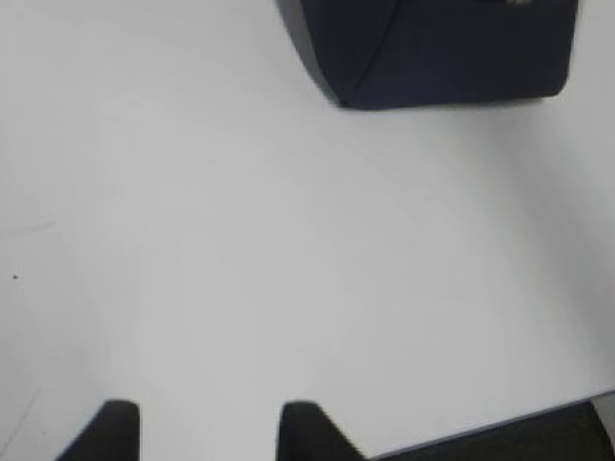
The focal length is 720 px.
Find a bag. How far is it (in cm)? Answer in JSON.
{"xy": [411, 25], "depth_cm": 37.6}
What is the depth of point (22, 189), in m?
0.40
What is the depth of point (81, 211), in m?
0.39
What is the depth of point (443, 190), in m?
0.41
